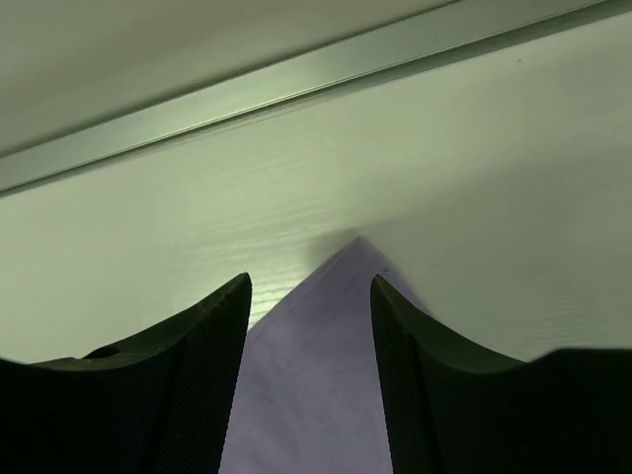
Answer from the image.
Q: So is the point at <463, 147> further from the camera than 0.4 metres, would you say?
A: no
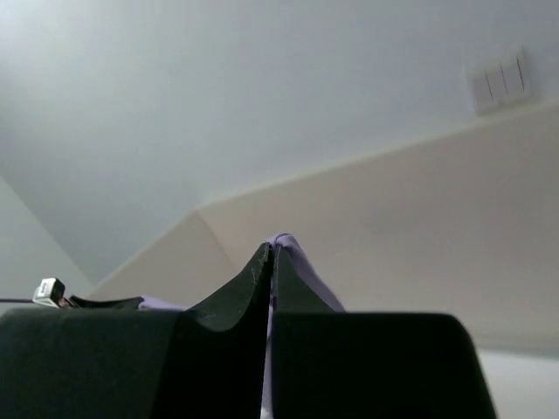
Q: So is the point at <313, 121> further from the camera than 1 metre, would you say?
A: no
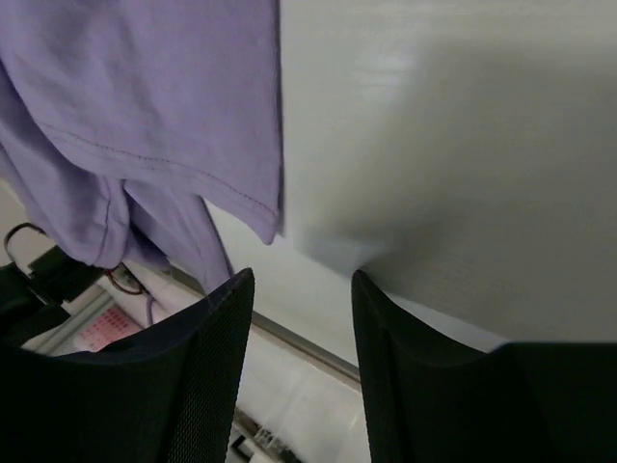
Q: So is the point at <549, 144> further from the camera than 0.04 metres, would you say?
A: yes
